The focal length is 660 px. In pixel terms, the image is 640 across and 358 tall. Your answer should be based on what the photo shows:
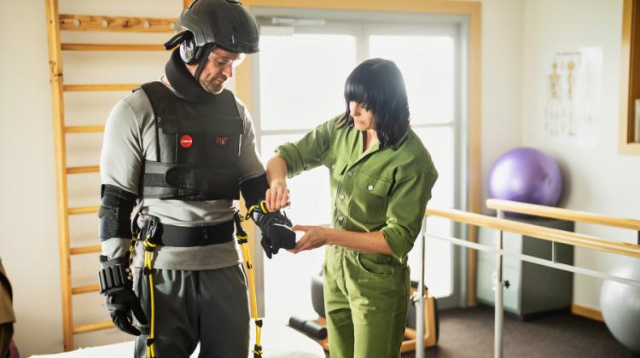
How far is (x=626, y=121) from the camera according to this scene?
14.1ft

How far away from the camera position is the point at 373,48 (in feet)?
14.8

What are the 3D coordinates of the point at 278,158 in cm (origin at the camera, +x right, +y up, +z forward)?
(-14, 7, 220)

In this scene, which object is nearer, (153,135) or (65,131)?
(153,135)

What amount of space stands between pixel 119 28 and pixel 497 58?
2.82 meters

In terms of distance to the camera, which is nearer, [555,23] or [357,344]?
[357,344]

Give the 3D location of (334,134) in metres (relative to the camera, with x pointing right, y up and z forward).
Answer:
(0.05, 0.15, 2.25)

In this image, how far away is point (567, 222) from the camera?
183 inches

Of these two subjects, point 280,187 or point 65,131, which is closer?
point 280,187

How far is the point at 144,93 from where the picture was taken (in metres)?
1.82

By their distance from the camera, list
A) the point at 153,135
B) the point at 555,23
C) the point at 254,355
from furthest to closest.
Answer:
the point at 555,23, the point at 254,355, the point at 153,135

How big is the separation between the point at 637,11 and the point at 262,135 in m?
2.53

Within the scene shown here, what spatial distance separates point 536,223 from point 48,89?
126 inches

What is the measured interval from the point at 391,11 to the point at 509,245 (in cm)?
182

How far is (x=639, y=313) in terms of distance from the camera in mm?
3596

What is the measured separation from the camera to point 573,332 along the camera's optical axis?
4.37 metres

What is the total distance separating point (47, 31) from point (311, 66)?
1.62 meters

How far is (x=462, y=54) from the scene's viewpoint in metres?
4.79

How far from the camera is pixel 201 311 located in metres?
1.87

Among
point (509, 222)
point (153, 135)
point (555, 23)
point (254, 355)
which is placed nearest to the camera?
point (153, 135)

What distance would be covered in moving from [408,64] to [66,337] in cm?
286

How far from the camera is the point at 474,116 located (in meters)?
4.85

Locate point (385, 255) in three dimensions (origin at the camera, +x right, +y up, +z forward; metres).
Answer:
(0.21, -0.24, 2.09)
